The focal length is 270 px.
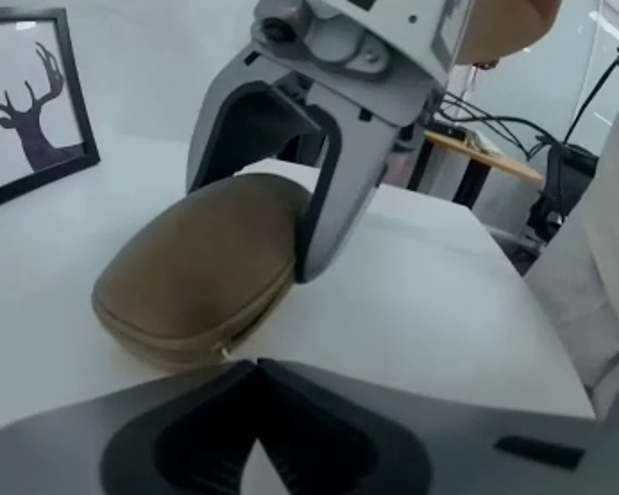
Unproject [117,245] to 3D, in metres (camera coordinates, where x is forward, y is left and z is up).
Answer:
(0.167, 0.141, 0.000)

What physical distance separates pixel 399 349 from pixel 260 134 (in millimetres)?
169

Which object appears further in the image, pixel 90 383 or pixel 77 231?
pixel 77 231

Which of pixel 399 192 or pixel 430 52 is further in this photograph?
pixel 399 192

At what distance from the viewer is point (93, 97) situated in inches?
11.58

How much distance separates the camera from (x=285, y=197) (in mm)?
141

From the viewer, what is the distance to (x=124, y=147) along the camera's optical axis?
1.065ft

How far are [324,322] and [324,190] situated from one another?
8.2cm

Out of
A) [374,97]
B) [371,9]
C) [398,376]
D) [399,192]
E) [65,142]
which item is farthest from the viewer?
[399,192]

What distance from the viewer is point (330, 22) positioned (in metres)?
0.103

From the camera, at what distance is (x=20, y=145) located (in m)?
0.166

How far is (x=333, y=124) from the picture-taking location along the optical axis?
4.87 inches

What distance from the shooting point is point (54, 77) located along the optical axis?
18.3 centimetres

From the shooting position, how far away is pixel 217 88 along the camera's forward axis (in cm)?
14.5

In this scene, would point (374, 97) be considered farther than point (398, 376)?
No

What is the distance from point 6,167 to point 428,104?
354 mm

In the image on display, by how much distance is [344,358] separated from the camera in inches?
5.79

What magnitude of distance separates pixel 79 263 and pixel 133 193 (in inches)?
4.44

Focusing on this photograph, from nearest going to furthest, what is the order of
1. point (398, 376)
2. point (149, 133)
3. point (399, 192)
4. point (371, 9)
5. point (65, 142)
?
point (371, 9)
point (398, 376)
point (65, 142)
point (399, 192)
point (149, 133)

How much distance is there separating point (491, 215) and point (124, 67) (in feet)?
8.927

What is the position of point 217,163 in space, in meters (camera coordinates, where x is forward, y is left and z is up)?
(0.164, 0.059, 0.056)

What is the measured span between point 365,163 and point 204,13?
29.68 inches

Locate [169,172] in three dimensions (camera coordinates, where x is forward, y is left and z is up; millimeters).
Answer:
(287, 167, 91)
